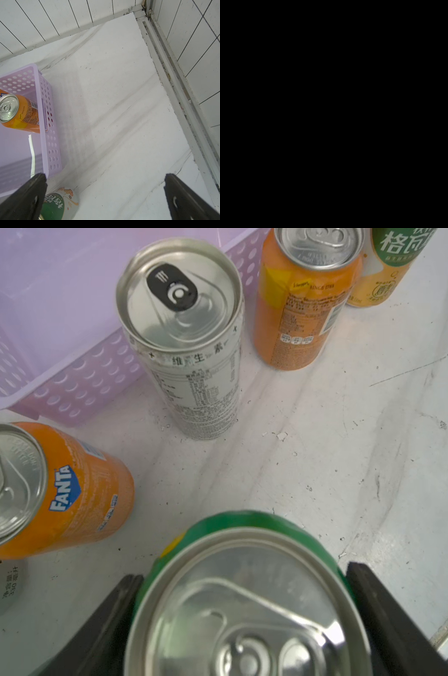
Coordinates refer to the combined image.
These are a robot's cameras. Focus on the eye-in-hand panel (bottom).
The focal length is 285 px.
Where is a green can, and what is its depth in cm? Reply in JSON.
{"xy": [247, 612], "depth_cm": 6.9}
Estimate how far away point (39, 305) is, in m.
0.27
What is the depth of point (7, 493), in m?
0.13
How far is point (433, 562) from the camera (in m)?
0.23
